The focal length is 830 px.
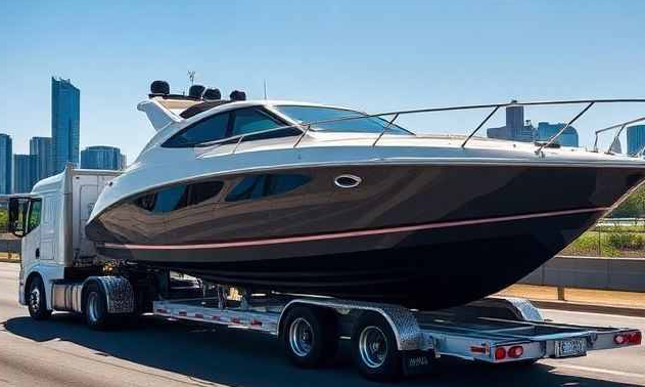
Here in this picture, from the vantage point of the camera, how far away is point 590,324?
46.4 feet

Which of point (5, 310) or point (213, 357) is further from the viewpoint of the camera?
point (5, 310)

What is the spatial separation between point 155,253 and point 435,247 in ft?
18.4

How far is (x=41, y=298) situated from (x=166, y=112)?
15.8ft

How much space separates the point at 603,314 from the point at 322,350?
8.31 m

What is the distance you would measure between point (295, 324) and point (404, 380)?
1.70m

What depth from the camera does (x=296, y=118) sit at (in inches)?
434

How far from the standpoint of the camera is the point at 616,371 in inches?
384

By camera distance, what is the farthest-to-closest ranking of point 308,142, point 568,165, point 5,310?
1. point 5,310
2. point 308,142
3. point 568,165

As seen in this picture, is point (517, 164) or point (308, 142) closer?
point (517, 164)

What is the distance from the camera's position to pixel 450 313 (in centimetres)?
1088

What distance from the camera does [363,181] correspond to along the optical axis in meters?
9.09

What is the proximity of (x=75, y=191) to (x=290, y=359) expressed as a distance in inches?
287

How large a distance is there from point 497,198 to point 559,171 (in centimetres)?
68

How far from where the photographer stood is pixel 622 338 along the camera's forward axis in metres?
8.94

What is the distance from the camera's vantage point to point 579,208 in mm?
8660

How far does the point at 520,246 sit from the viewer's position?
8.88m

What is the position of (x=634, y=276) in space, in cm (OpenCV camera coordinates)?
(641, 172, 1691)

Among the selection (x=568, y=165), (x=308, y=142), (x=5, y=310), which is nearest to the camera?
(x=568, y=165)

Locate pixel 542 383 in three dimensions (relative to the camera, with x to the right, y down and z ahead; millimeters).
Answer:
(2422, 2090, 9115)

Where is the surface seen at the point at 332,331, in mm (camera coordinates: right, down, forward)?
(124, 1653, 10020)

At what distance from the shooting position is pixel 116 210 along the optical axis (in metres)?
13.8

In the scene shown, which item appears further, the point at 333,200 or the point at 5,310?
the point at 5,310
